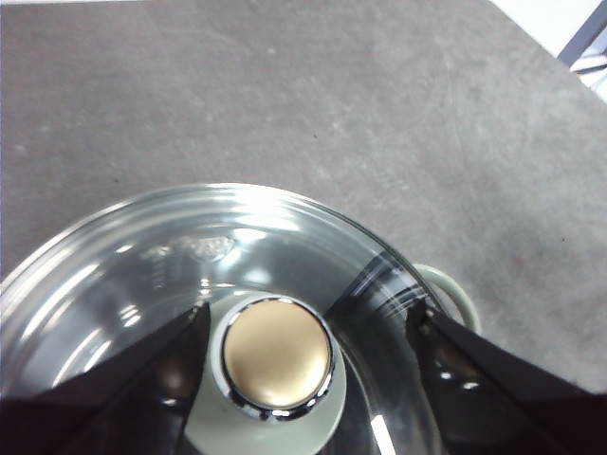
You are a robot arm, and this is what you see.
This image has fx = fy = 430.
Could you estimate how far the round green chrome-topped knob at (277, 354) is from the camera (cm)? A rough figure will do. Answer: Around 15 cm
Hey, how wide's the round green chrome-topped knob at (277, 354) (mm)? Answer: Around 39 mm
